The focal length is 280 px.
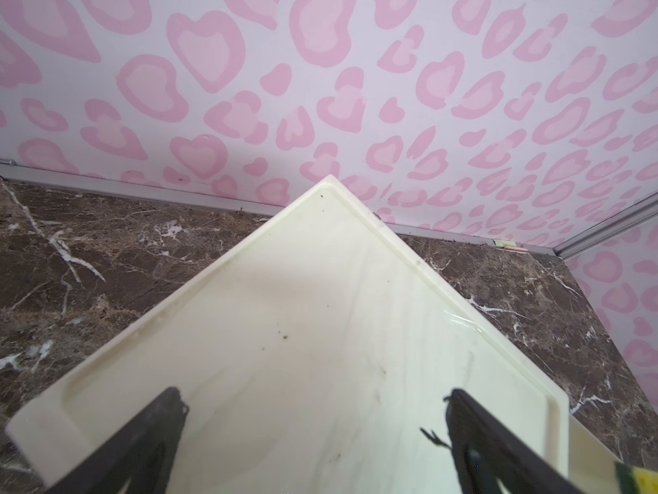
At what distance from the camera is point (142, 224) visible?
13.61 inches

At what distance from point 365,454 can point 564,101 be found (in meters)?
0.505

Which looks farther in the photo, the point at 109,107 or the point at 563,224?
the point at 563,224

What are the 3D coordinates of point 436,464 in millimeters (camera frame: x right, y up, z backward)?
(48, -91, -127)

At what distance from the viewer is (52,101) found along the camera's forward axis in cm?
28.4

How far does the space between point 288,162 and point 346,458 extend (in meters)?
0.361

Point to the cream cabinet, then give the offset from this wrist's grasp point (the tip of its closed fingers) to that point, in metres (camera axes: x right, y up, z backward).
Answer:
(311, 308), offset (-0.003, 0.022, -0.041)

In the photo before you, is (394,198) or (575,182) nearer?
(394,198)

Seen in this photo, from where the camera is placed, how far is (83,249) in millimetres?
304

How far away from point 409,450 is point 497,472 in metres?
0.059

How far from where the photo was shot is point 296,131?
14.52 inches

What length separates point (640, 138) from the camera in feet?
1.594

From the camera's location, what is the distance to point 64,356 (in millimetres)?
254

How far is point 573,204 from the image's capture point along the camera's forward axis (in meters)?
0.615

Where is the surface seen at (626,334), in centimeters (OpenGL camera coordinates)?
(67.8, -18.6, -67.3)

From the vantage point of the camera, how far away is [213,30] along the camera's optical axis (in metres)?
0.262

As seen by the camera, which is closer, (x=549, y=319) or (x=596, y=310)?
(x=549, y=319)

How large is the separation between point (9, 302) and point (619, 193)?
994 mm

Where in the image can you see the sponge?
(653,483)
